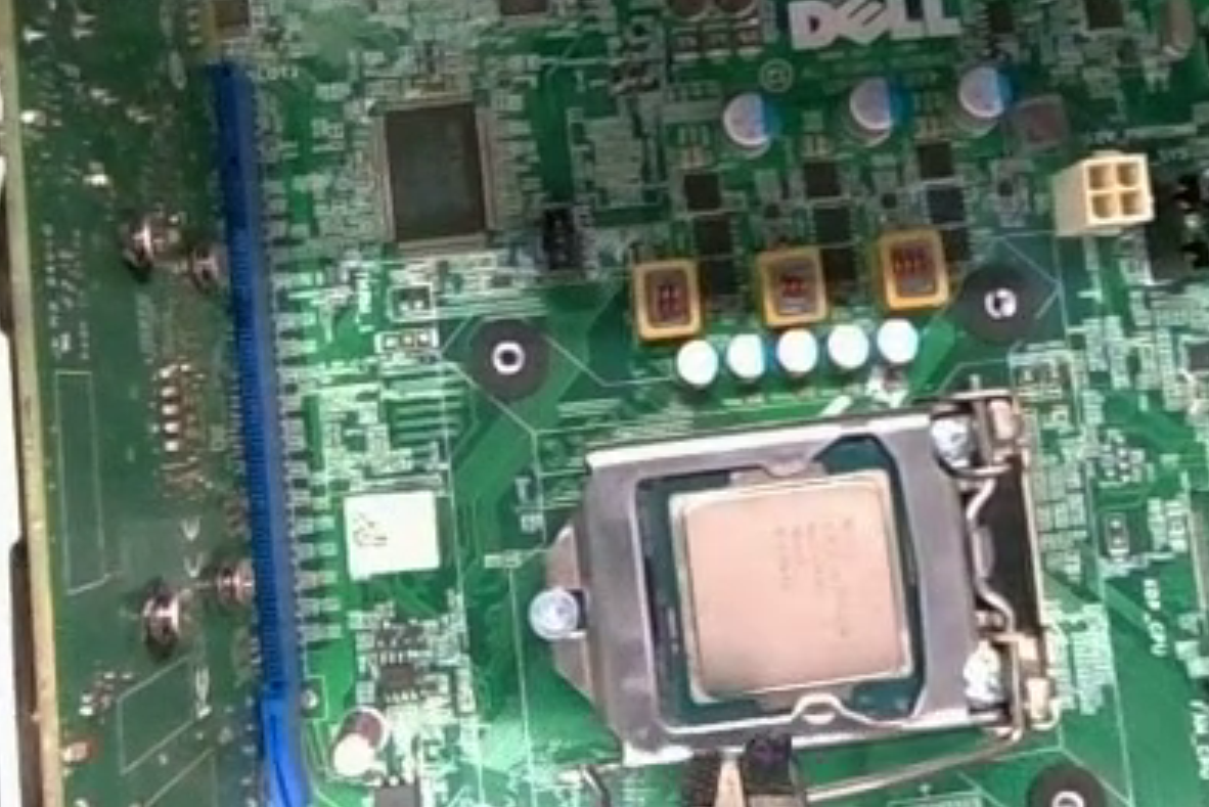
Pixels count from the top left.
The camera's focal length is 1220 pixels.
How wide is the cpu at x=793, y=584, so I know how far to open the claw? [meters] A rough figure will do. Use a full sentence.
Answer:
The real width of the cpu at x=793, y=584 is roughly 0.03 m.
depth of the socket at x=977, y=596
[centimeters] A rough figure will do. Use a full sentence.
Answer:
In this image, the depth of the socket at x=977, y=596 is roughly 18 cm.
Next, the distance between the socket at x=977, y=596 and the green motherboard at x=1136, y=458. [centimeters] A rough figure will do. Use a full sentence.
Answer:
The distance from the socket at x=977, y=596 to the green motherboard at x=1136, y=458 is 3 cm.
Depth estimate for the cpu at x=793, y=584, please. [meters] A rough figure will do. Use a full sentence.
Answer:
Relative to the camera, the cpu at x=793, y=584 sits at a depth of 0.18 m.
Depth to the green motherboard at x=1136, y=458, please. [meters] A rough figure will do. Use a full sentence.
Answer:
In camera coordinates, the green motherboard at x=1136, y=458 has a depth of 0.18 m.
